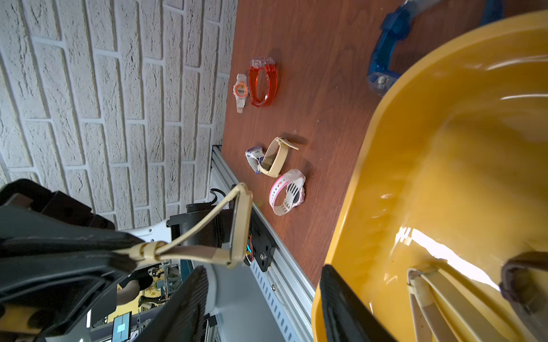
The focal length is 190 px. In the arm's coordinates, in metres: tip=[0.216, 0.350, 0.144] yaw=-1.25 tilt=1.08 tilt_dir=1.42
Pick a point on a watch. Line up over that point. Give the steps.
Watch: pixel (240, 90)
Going straight down, the gripper lands at: (394, 230)
Gap right in the image ≈ -0.291 m
Gap up in the image ≈ 0.181 m
Image right, in the arm's axes = (cos(yaw), sin(yaw)) = (cos(-1.25), sin(-1.25)) = (0.315, -0.949)
Image up, in the arm's axes = (-sin(yaw), cos(yaw)) = (0.949, 0.315)
Move = gap right × image right + gap up × image up = -0.291 × (0.315, -0.949) + 0.181 × (0.949, 0.315) = (0.080, 0.333) m
New position = tip + move = (0.216, 0.350) + (0.080, 0.333) = (0.296, 0.683) m
Length of the move = √(0.080² + 0.333²) = 0.342 m
Lined up before the move (within 0.02 m)? 0.342 ≥ 0.02, so no
